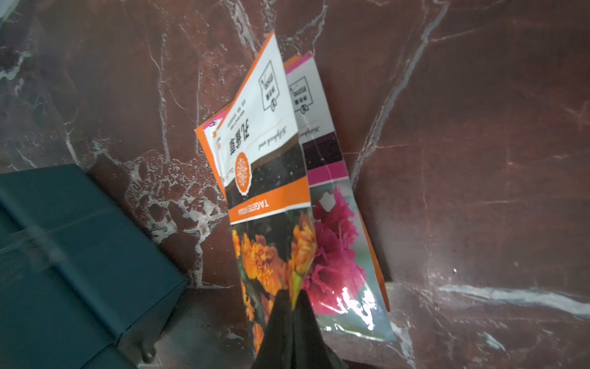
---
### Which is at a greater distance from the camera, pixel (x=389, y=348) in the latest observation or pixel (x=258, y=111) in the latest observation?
Pixel (x=389, y=348) in the latest observation

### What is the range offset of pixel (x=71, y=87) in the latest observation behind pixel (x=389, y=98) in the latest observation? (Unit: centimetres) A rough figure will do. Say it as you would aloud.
Eleven centimetres

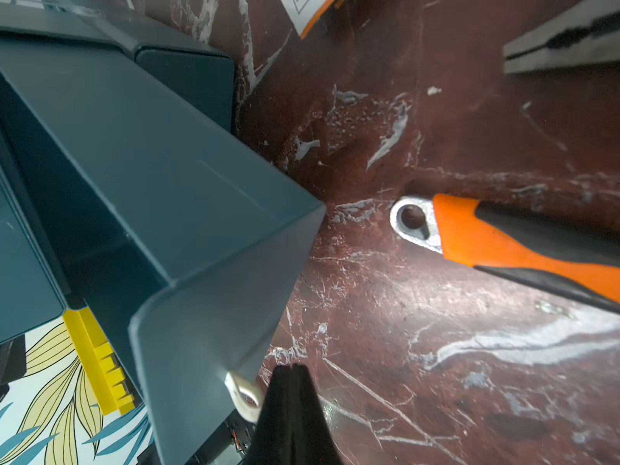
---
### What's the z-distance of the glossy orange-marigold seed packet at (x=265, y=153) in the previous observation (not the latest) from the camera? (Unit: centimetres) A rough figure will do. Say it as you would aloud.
Ten centimetres

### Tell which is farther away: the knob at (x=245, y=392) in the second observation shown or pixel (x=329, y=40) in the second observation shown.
Pixel (x=329, y=40) in the second observation shown

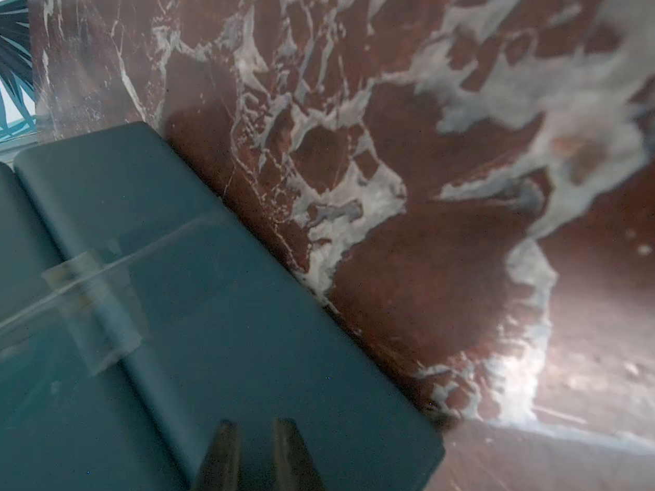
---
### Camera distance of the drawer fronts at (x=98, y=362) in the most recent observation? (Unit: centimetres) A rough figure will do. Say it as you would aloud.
Ten centimetres

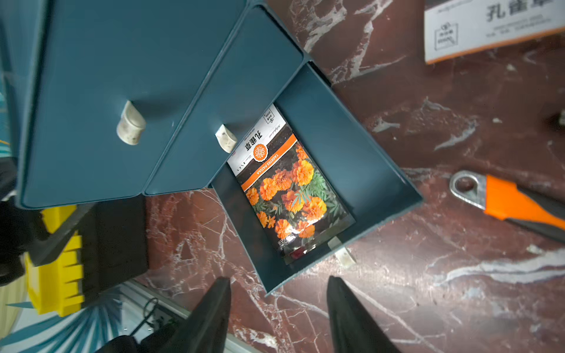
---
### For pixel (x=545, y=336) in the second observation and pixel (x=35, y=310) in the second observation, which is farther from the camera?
Pixel (x=35, y=310) in the second observation

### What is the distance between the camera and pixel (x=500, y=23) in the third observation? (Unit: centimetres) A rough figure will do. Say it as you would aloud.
Eight centimetres

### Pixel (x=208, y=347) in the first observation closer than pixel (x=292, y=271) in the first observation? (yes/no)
No

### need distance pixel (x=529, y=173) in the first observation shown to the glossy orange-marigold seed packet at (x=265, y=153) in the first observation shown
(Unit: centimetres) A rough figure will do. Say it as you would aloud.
Fourteen centimetres

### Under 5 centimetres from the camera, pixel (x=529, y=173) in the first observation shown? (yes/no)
No

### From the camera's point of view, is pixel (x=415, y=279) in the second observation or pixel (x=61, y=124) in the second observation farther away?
Pixel (x=415, y=279) in the second observation

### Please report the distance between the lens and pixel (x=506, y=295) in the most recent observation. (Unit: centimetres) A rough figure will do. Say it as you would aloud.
Seventeen centimetres

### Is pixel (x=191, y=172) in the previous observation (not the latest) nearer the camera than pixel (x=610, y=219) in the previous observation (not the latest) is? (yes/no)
No

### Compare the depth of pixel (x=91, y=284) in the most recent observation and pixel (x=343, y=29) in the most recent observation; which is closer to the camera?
Pixel (x=343, y=29) in the most recent observation

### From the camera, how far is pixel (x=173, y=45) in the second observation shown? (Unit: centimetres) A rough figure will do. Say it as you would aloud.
Seventeen centimetres

